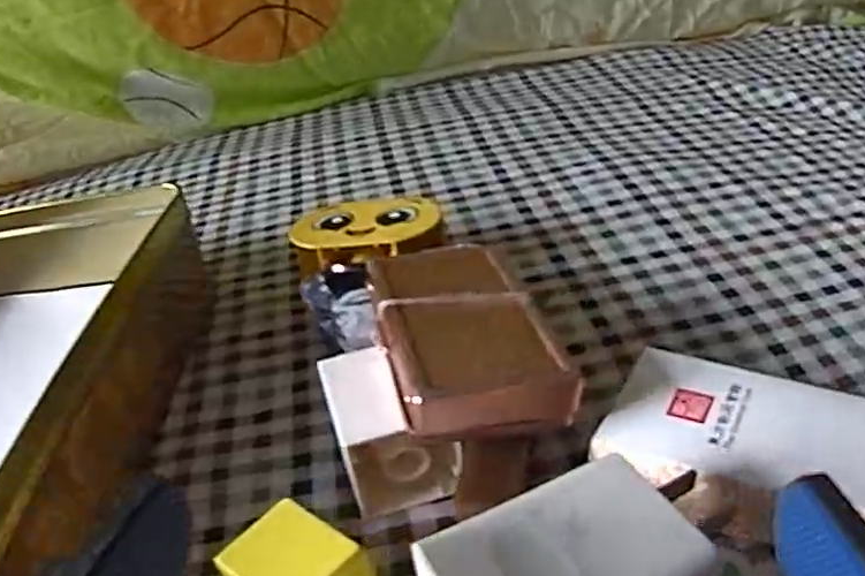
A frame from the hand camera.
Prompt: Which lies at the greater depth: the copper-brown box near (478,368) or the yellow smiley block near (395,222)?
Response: It would be the yellow smiley block.

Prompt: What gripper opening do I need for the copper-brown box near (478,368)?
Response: Close to 4.1cm.

